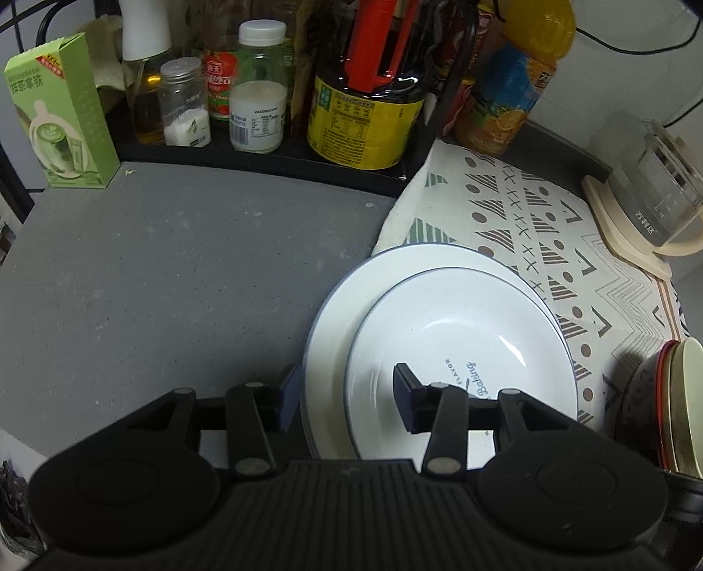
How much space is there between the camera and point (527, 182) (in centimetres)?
37.2

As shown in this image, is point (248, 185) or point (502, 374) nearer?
point (502, 374)

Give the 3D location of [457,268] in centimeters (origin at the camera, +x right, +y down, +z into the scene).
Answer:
(7.2, -1.6, 20.5)

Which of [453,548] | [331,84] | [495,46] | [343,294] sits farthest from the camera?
[495,46]

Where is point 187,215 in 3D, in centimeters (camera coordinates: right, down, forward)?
(-13.9, -6.8, 25.5)

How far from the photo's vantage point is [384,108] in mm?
224

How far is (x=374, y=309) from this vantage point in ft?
0.61

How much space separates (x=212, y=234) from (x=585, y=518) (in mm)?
279

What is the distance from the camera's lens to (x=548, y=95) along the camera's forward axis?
0.35 metres

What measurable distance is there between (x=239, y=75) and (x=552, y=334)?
12.99 inches

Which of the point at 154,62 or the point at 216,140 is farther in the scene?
the point at 216,140

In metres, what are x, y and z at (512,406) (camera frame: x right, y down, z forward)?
(0.049, 0.034, 0.085)

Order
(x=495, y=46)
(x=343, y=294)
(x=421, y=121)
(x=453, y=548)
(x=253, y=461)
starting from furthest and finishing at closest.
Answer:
(x=495, y=46)
(x=421, y=121)
(x=343, y=294)
(x=253, y=461)
(x=453, y=548)

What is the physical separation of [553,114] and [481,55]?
0.18m

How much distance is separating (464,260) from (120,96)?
1.426 ft

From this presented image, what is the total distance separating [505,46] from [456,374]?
347mm

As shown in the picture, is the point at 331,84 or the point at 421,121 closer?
the point at 331,84

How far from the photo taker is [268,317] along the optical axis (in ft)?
0.75

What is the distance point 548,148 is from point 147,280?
1.792 ft

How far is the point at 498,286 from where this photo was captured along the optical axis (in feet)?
0.68

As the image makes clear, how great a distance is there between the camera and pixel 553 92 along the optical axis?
34.4 cm

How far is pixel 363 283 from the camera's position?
0.647ft

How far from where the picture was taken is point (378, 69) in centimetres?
21.0
